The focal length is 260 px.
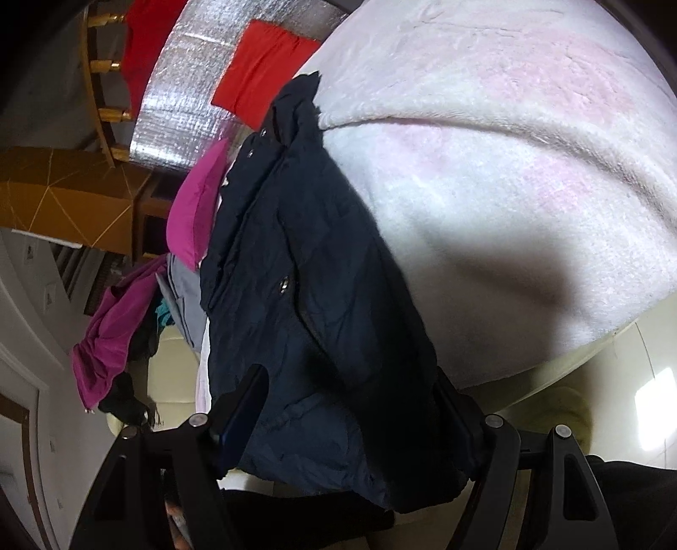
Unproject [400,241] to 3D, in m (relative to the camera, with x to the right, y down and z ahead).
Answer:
(0.029, -0.028, 0.126)

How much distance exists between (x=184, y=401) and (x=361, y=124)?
3.029 ft

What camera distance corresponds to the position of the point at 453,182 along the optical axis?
108 millimetres

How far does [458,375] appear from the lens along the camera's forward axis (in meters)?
0.109

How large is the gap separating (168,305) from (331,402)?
3.153 feet

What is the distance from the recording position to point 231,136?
0.914 meters

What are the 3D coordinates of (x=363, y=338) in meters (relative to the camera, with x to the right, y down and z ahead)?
(0.009, 0.019, 0.120)

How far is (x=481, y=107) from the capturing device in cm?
9.0

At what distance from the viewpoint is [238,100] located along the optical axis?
2.272 feet

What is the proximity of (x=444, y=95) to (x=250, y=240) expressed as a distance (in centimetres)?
25.9

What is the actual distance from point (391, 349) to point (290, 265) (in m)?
0.111

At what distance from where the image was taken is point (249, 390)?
3.67 inches

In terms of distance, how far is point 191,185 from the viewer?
0.622m

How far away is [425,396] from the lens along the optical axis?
9.6 cm

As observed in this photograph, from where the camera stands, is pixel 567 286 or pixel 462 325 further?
pixel 462 325

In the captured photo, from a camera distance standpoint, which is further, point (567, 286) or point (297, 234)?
point (297, 234)

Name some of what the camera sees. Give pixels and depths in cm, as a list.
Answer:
- blanket (507,178): 8.8 cm

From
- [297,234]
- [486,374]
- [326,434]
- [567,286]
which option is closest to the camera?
[567,286]
